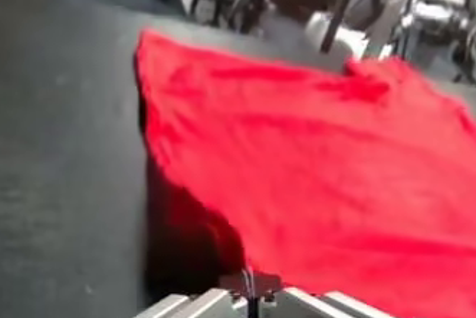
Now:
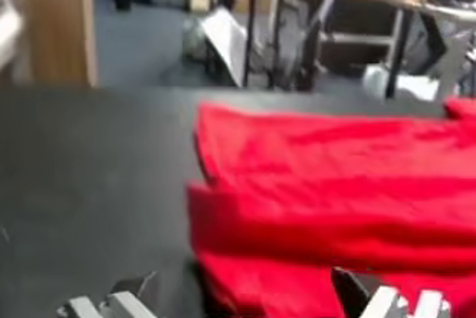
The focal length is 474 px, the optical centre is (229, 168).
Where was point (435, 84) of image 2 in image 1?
[366, 41]
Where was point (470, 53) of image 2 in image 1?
[404, 19]
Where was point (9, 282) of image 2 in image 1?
out of view
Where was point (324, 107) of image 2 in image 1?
[247, 48]
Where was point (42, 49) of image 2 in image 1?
out of view
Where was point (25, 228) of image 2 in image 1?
out of view
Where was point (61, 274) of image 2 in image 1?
[24, 141]
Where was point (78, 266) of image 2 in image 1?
[36, 138]
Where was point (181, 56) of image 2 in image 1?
out of view
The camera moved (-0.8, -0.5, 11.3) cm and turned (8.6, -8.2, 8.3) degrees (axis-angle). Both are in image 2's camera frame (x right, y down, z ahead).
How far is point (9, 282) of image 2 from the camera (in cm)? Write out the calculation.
Same point in image 1: out of view, so can't triangulate
Depth by eye ≈ 25.1 cm
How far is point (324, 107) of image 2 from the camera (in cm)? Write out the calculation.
Same point in image 1: (247, 48)
Lens distortion: small
Without the rotation = (247, 48) rotated by (-8.6, 8.2, -8.3) degrees = (302, 114)
Shift in x = 302 - 324 = -22 px
Pixels from centre = 302 - 229 = 73 px
Depth = (focal length · move right - pixels from centre · move ahead) / shift = (474 · (-0.8) - 73 · 11.3) / (-22) = (-379.2 - 824.9) / (-22) = -1204.1 / (-22) = 54.7 cm
